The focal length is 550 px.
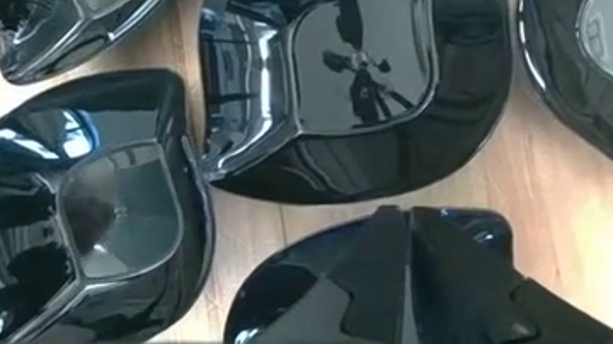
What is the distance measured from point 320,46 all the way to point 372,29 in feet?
0.053

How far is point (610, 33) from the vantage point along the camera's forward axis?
0.495 feet

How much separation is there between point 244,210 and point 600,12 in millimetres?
127

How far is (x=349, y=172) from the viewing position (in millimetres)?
156

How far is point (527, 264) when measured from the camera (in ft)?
0.545

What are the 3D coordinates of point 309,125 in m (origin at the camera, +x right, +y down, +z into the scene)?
(0.001, -0.014, 0.162)

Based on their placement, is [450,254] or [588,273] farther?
[588,273]

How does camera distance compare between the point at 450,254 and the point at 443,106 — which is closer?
the point at 450,254

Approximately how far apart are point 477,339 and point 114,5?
0.521ft

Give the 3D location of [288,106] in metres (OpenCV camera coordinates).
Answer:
(-0.005, -0.020, 0.164)

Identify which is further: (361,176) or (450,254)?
(361,176)

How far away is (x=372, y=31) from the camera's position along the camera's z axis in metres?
0.161

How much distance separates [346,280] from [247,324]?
105 mm

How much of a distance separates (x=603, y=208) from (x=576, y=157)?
1.7cm

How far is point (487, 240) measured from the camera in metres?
0.143

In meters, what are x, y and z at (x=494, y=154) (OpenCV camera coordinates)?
(0.059, -0.006, 0.168)

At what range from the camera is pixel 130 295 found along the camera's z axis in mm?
176

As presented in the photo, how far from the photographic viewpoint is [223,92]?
0.539 feet

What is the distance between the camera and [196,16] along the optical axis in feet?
0.616

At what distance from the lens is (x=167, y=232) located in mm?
174

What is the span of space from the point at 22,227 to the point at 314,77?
105 mm
